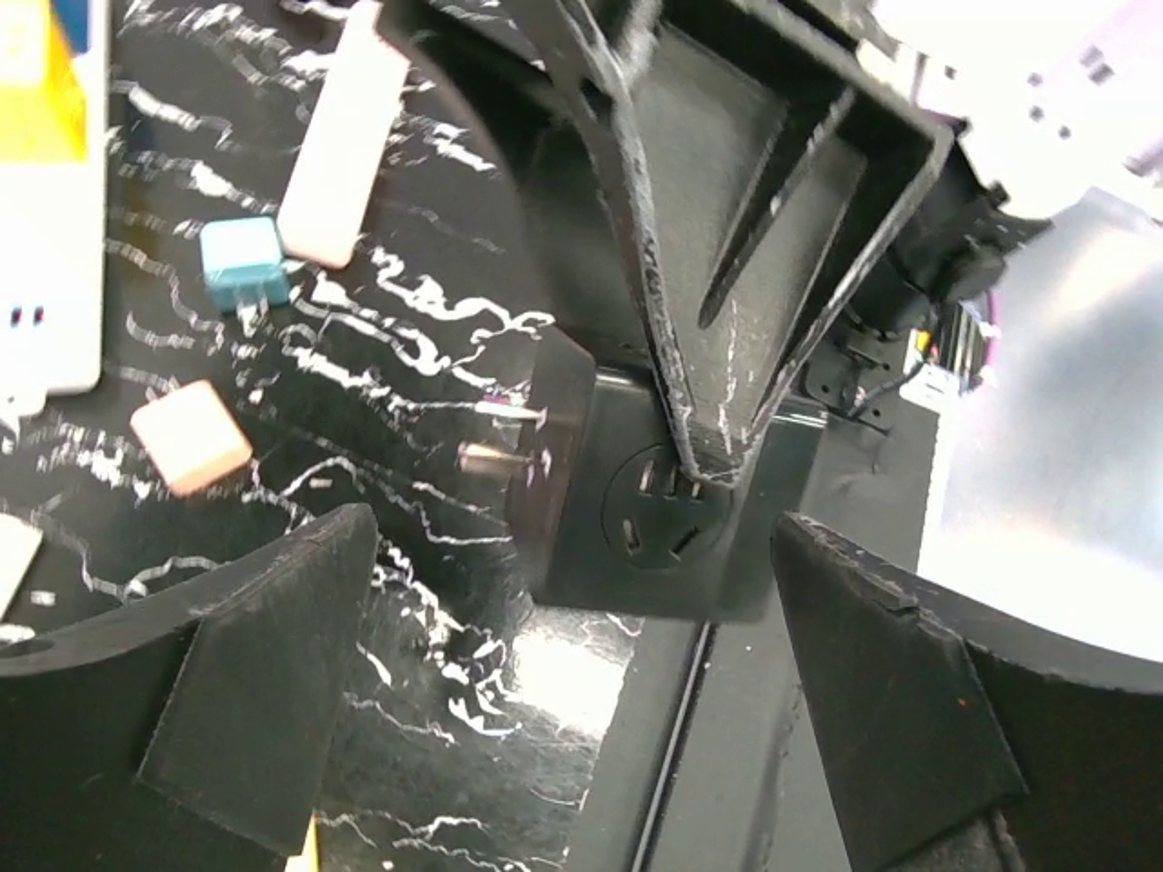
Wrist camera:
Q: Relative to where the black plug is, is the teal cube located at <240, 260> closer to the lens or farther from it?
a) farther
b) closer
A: a
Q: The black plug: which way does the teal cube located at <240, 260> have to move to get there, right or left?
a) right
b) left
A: a
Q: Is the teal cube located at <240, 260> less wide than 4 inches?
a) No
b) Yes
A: b
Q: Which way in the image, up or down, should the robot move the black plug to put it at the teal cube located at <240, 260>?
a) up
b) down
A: a
